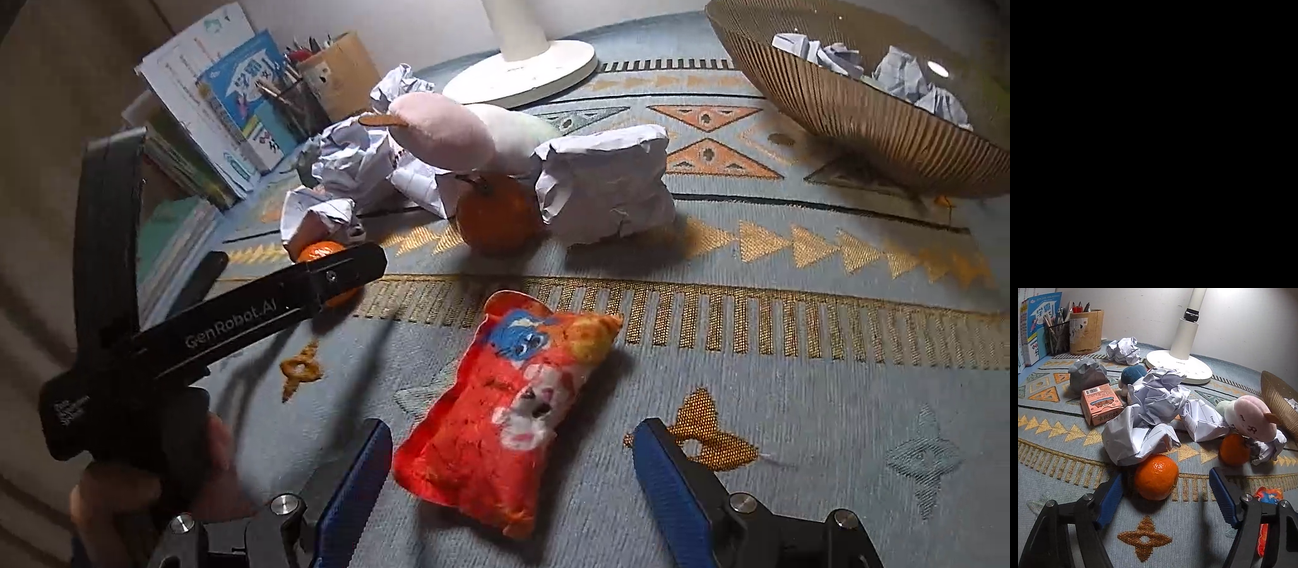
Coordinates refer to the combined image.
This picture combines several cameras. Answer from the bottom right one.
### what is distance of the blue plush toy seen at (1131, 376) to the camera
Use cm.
Its depth is about 16.5 centimeters.

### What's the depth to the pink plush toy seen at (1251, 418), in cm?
10.4 centimeters.

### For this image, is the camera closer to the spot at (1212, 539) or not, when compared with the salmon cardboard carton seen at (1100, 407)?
yes

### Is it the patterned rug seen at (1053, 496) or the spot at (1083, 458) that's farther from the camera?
The spot at (1083, 458) is more distant.

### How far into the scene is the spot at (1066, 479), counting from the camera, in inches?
Looks like 4.4 inches.

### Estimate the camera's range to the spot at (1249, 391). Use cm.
The spot at (1249, 391) sits about 32.7 centimeters away.

